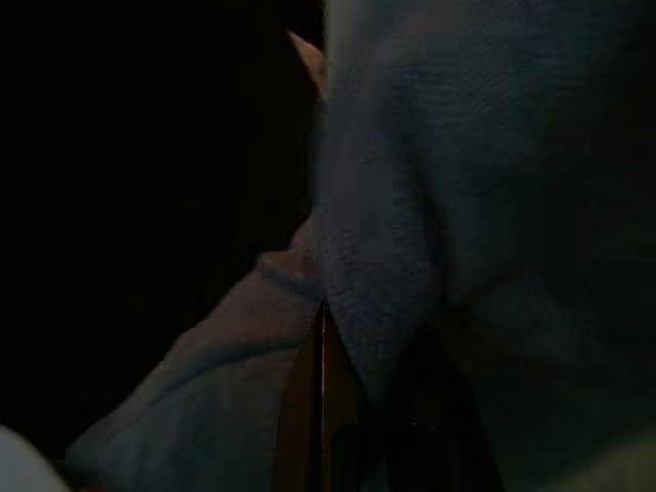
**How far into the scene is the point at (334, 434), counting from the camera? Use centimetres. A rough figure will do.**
approx. 7 centimetres

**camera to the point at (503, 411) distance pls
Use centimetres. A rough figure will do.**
approx. 9 centimetres

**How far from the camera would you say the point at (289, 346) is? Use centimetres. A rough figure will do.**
approx. 10 centimetres

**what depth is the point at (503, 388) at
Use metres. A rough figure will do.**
approx. 0.09 metres

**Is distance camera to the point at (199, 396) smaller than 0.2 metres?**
yes

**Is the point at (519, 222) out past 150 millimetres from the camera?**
no

